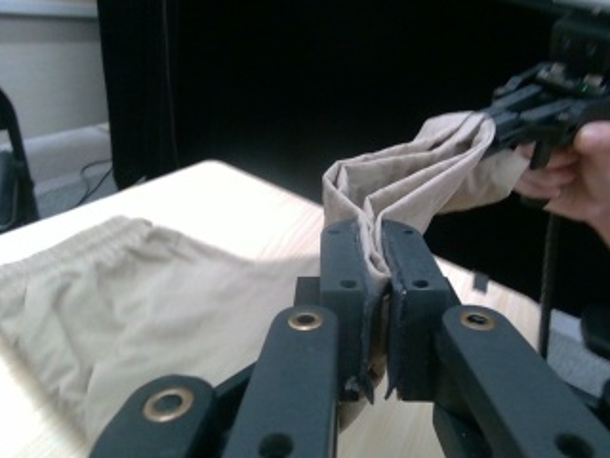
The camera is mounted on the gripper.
The estimated depth of pixel (527, 147) from the camera is 0.28 m.
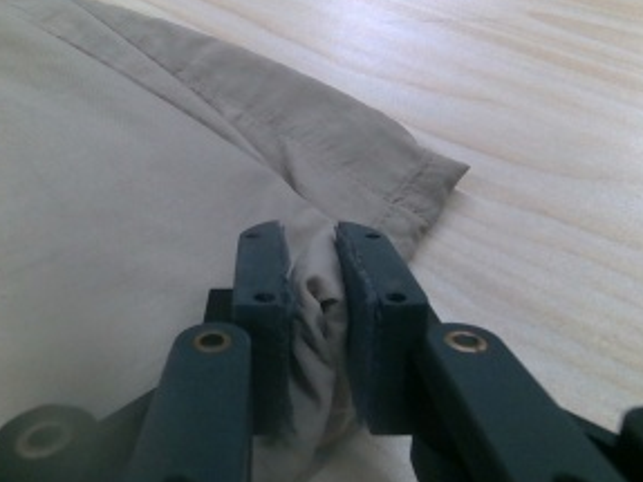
The estimated depth of pixel (435, 442) from the camera is 0.07 m.
